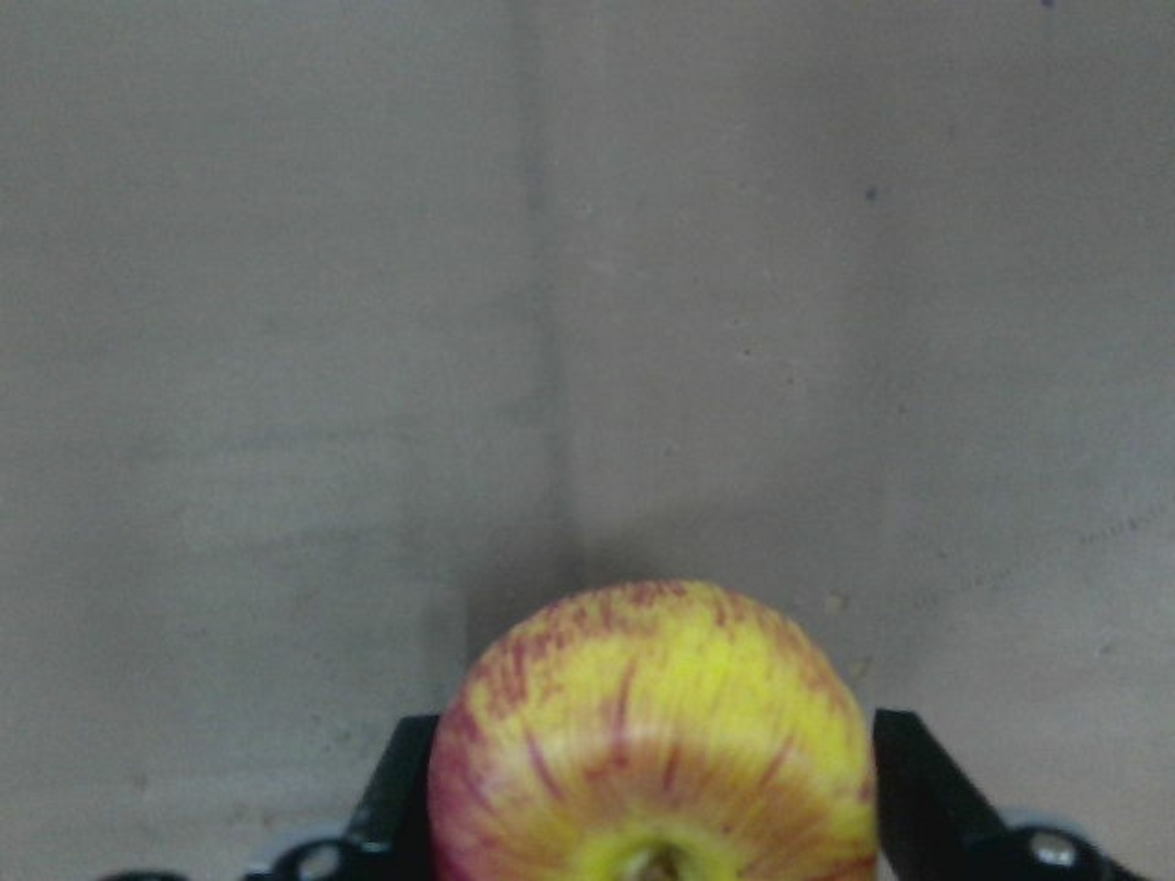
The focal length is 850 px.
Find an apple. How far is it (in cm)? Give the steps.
Location: (658, 729)
Endpoints: (437, 730), (867, 730)
Span in the image = 867 − 437 = 430 px
Physical span ≈ 5.7 cm
Distance = focal length × physical span / span in the image = 850 × 5.7 / 430 = 11.3 cm
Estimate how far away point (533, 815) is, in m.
0.103
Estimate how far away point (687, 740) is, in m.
0.102
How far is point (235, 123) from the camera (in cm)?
15.3
